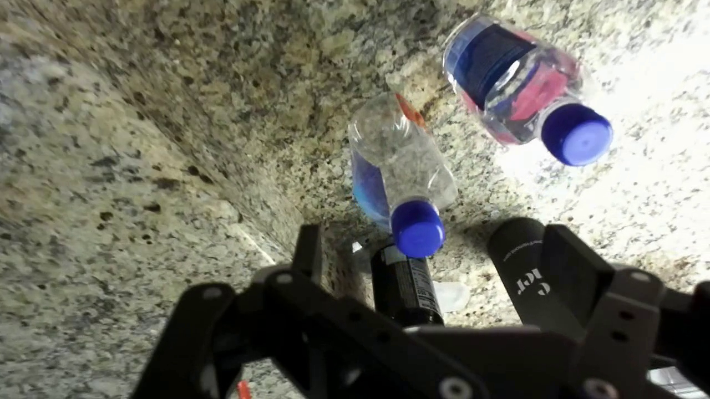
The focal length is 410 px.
<question>is point x=642, y=227 closer than 68 centimetres to the camera</question>
<answer>yes</answer>
<question>At what distance from the camera does point x=429, y=29 appear?</question>
<answer>Somewhere near 34.5 centimetres.</answer>
<question>If I drew a straight line from point x=482, y=153 to point x=659, y=167, how long would it be?</question>
<answer>Estimated: 19.5 centimetres.</answer>
